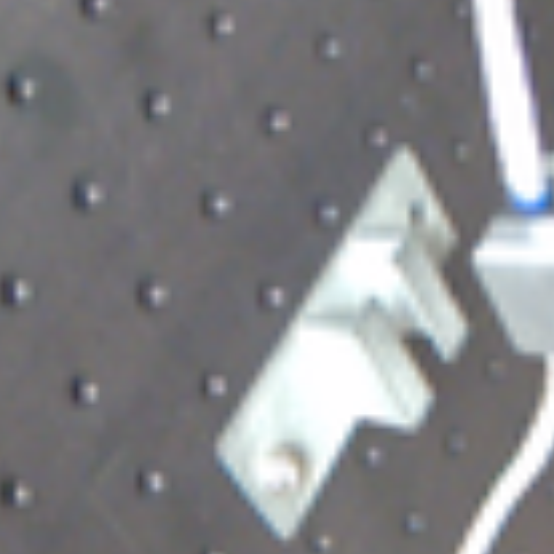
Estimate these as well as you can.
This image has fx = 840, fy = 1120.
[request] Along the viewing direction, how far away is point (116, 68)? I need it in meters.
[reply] It's 0.206m away.
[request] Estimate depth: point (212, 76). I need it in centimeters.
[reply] 22.1cm or so.
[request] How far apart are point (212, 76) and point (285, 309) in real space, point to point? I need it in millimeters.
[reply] Best guess: 52mm.
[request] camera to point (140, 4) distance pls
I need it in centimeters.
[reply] The camera is 20.9cm from point (140, 4).
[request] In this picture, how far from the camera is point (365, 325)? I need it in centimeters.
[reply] Looks like 21.6cm.
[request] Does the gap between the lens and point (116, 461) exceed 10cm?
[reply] Yes
